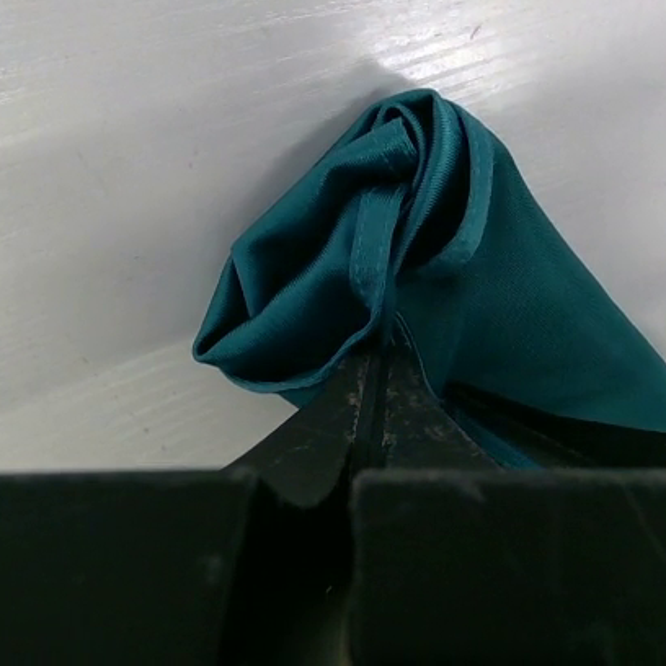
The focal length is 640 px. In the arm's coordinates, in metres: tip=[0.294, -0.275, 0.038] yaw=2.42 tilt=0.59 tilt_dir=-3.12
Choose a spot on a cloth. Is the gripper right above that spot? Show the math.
Cloth: at (415, 232)
Where the gripper would land: (340, 299)
Offset right in the picture ≈ 0.008 m
Offset up in the picture ≈ 0.031 m
Picture right, in the arm's axes = (cos(yaw), sin(yaw)) = (cos(2.42), sin(2.42)) = (-0.751, 0.661)
Picture up, in the arm's axes = (-sin(yaw), cos(yaw)) = (-0.661, -0.751)
Move = offset right × picture right + offset up × picture up = 0.008 × (-0.751, 0.661) + 0.031 × (-0.661, -0.751) = (-0.026, -0.018) m
Goal = tip + move = (0.294, -0.275) + (-0.026, -0.018) = (0.268, -0.293) m
Length of the move = √((-0.026)² + (-0.018)²) = 0.032 m
Lined up (within 0.02 m)? 0.032 ≥ 0.02, so no
